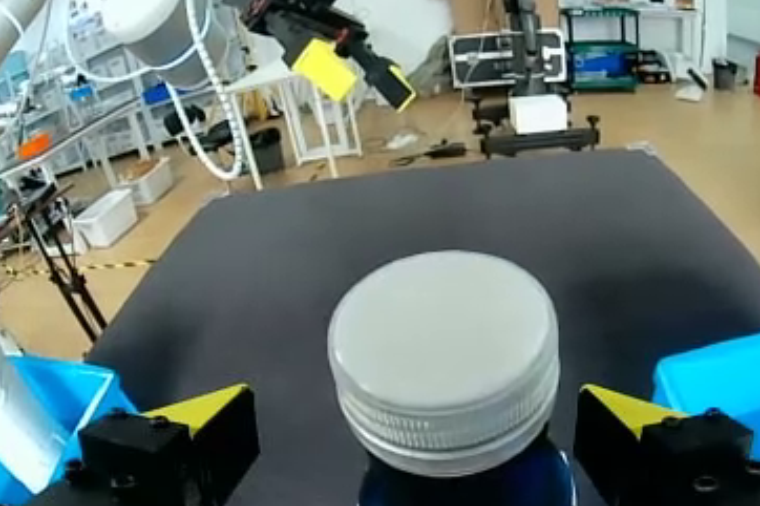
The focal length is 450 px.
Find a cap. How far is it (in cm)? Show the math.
Pixel: (444, 341)
Endpoints: (337, 379), (557, 348)
Apparent span = √((557 − 337)² + (379 − 348)²) = 222 px
True span ≈ 3.4 cm
Depth = focal length × true span / apparent span = 450 × 3.4 / 222 = 6.9 cm
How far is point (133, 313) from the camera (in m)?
0.408
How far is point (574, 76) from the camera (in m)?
3.575
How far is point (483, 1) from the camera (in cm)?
345.5
